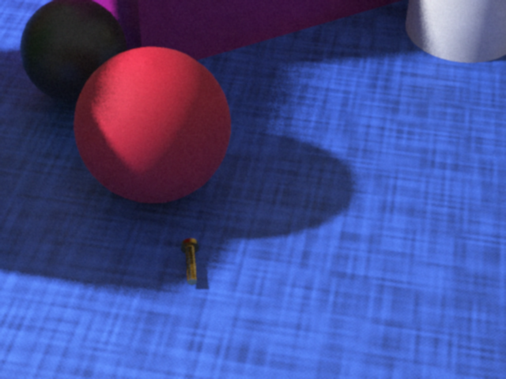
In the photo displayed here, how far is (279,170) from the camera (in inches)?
18.01

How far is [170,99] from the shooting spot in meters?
0.397

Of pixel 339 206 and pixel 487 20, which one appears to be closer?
pixel 339 206

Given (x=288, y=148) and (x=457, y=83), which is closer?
(x=288, y=148)

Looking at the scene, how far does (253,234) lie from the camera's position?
42.7 centimetres

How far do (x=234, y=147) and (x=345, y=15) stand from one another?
0.124 metres

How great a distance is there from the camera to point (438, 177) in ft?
1.493

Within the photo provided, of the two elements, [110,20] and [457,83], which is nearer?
[110,20]

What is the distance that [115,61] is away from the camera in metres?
0.411

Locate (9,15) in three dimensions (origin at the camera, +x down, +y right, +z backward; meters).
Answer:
(-0.095, -0.133, -0.545)

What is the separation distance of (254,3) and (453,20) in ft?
0.331

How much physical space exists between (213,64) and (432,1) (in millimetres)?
116

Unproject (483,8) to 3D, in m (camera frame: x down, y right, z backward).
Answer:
(-0.090, 0.114, -0.496)

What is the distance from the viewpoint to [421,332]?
39.0 cm

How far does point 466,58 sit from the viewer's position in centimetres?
51.7

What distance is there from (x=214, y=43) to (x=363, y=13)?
9.0cm

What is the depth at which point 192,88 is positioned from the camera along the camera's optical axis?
1.322 ft
